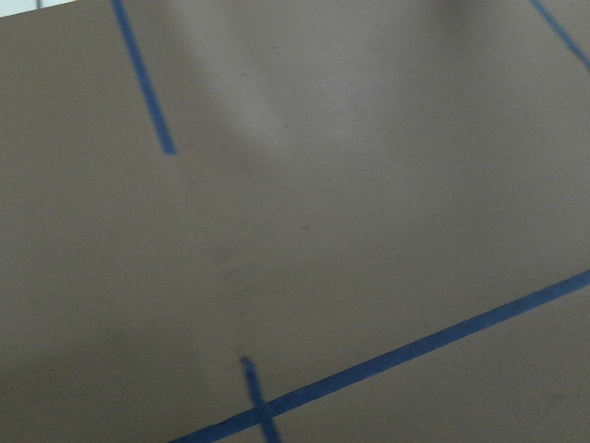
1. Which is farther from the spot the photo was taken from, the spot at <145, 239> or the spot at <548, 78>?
The spot at <548, 78> lies farther out.
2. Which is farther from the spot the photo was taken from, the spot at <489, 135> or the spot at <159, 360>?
The spot at <489, 135> lies farther out.
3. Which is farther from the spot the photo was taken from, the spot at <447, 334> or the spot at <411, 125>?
The spot at <411, 125> lies farther out.
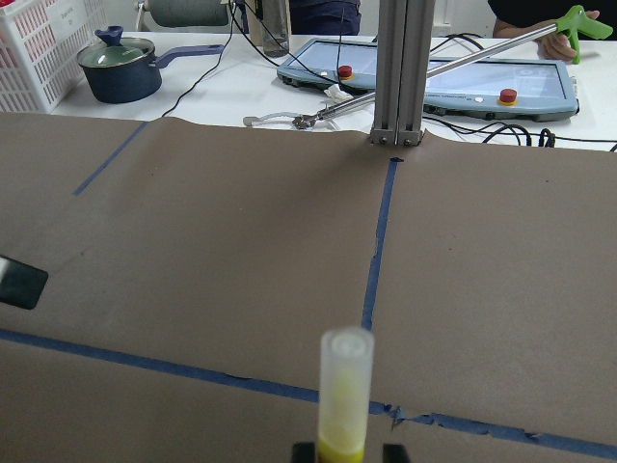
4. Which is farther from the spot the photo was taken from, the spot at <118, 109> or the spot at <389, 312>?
The spot at <118, 109> lies farther out.
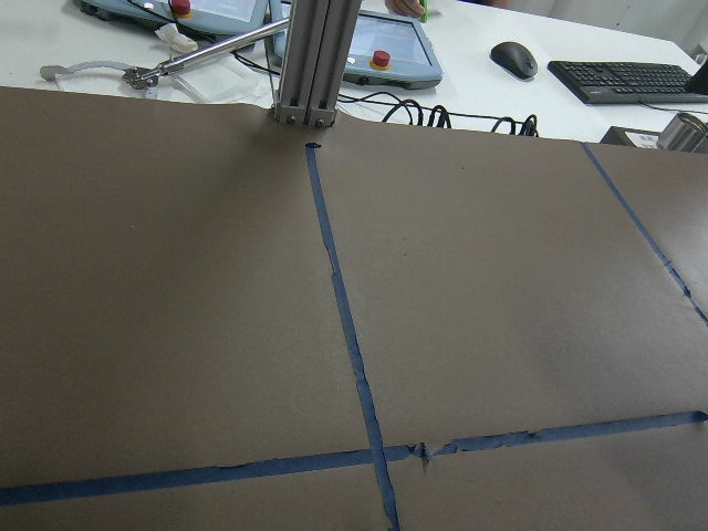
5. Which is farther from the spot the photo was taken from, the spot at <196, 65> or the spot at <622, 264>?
The spot at <196, 65> lies farther out.
